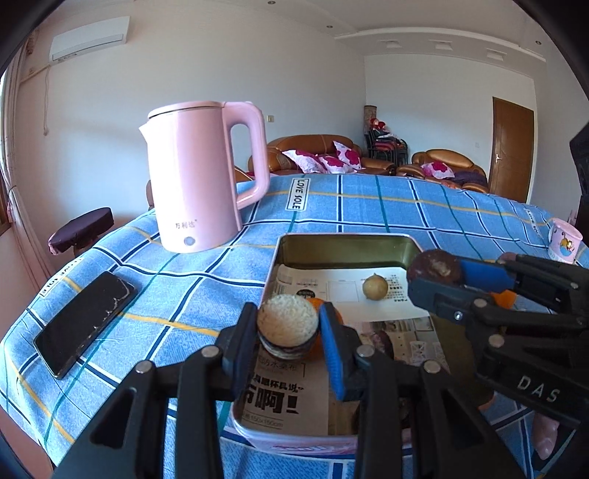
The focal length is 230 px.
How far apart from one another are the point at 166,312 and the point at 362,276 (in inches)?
8.30

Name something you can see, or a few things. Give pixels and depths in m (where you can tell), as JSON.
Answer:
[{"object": "half fruit", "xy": [287, 324], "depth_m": 0.110}, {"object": "blue checked cloth", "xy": [368, 206], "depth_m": 0.378}, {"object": "pink kettle", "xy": [200, 172], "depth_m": 0.276}, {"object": "small tan ball fruit", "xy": [375, 288], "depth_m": 0.199}, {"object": "black phone", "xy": [82, 321]}, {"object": "metal tray", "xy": [346, 244], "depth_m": 0.244}]

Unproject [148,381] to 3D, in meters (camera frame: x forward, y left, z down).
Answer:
(0.055, 0.047, 0.044)

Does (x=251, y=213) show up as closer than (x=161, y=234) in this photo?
No

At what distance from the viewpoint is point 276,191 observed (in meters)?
0.429

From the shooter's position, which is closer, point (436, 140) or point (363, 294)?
point (363, 294)

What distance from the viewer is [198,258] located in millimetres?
295

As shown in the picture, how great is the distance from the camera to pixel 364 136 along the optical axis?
12.562 feet

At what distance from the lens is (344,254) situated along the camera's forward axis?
0.826 ft

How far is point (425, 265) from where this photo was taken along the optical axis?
115 millimetres

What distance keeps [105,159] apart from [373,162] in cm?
348.5

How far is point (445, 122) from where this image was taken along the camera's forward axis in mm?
2763

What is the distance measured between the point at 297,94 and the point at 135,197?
2441 mm

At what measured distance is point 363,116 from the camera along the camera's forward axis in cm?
371.0

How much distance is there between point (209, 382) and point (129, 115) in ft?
7.504

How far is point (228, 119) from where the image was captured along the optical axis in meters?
0.275

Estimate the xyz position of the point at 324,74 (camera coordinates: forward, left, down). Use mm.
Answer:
(2717, -570, -2801)

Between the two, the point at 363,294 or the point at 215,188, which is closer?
the point at 363,294
